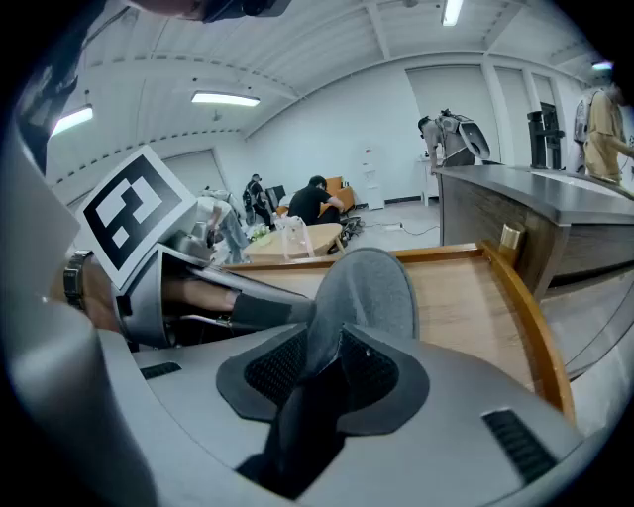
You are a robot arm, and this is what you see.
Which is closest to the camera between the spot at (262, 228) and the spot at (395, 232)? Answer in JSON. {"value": "spot at (262, 228)"}
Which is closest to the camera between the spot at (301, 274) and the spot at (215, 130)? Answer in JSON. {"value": "spot at (301, 274)"}
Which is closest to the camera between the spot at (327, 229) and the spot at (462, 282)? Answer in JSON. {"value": "spot at (462, 282)"}
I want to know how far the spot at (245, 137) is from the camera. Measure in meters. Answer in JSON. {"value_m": 3.17}
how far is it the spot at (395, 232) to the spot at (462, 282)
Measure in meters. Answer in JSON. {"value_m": 1.77}
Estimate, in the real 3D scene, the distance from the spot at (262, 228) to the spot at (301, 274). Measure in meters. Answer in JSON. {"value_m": 1.14}
